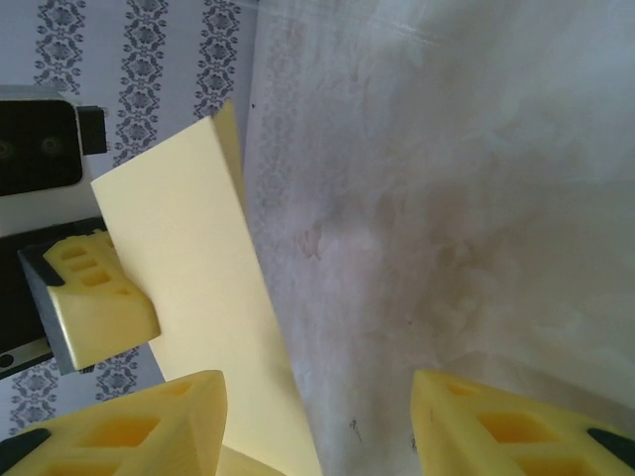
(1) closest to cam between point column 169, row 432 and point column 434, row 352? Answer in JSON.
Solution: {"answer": "point column 169, row 432"}
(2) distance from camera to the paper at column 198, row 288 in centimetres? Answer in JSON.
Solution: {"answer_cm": 11.6}
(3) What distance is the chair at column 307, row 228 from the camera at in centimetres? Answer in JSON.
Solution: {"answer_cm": null}
